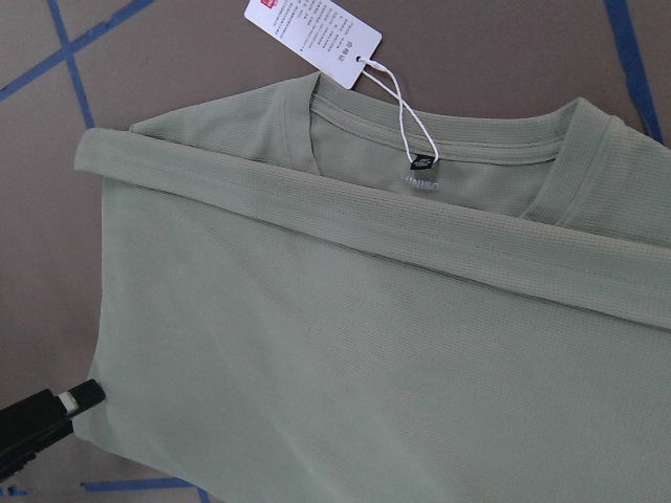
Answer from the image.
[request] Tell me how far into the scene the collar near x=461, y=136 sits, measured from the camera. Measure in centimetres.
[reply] approximately 30.0 centimetres
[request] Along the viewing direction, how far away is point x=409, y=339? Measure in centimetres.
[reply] approximately 33.2 centimetres
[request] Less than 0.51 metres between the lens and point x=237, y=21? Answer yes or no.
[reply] yes
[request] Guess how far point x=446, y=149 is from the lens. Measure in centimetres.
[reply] approximately 30.5 centimetres
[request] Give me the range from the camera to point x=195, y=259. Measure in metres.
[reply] approximately 0.389 metres
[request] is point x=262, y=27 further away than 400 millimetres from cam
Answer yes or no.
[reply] no
